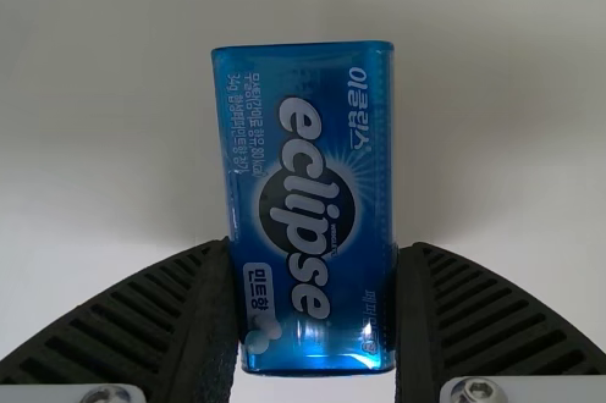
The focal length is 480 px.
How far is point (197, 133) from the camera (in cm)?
14.4
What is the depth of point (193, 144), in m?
0.144
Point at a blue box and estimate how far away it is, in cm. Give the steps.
Position in the image: (304, 109)
Opposite edges: (301, 44), (314, 374)
Size in pixels = √((314 - 301)² + (374 - 44)²) = 330 px
Real size ≈ 7.2 cm
Depth = focal length · real size / size in pixels = 480 · 7.2 / 330 = 10.5 cm
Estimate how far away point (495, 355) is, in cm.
7.7
